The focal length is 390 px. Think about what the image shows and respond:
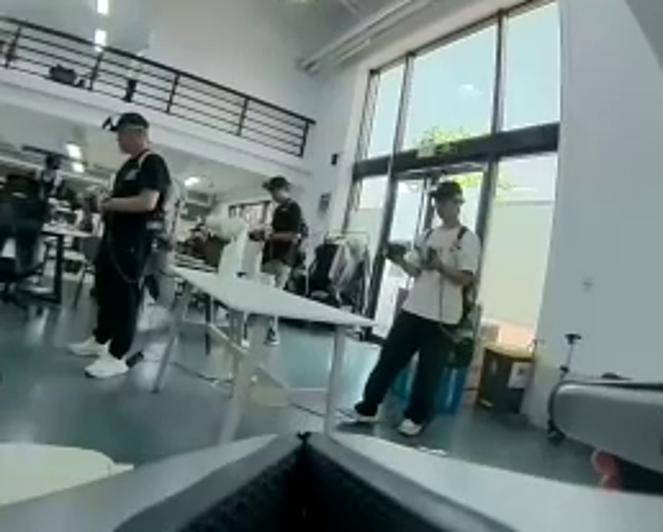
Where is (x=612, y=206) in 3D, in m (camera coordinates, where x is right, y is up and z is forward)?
(2.231, 0.439, 2.734)

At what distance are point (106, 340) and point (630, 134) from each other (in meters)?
4.08

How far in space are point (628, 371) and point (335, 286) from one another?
10.922ft

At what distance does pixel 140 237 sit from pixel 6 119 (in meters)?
4.58

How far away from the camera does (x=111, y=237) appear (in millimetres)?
1989

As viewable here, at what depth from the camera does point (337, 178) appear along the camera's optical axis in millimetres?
5665

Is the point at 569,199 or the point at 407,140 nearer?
the point at 569,199

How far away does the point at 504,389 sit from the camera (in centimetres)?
298.9

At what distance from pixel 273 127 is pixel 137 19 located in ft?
9.23

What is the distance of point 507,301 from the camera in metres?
3.69

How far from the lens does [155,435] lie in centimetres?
154.3

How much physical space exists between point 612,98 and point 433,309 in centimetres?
247.3

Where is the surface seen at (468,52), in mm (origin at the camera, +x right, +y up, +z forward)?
(1779, 2660, 4409)

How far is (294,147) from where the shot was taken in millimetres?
6374

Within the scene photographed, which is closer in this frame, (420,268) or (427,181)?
(420,268)

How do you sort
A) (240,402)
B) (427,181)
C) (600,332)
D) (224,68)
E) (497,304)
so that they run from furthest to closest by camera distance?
1. (224,68)
2. (427,181)
3. (497,304)
4. (600,332)
5. (240,402)

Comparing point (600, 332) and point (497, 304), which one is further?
point (497, 304)

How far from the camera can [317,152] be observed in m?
6.19

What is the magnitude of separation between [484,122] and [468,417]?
123.54 inches

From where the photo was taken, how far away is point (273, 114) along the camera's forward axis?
6112mm

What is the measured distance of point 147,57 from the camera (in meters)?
4.96

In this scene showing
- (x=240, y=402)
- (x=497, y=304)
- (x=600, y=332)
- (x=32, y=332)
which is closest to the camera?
(x=240, y=402)

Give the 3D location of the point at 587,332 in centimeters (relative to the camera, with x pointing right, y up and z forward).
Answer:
(199.7, -53.3, 277.7)
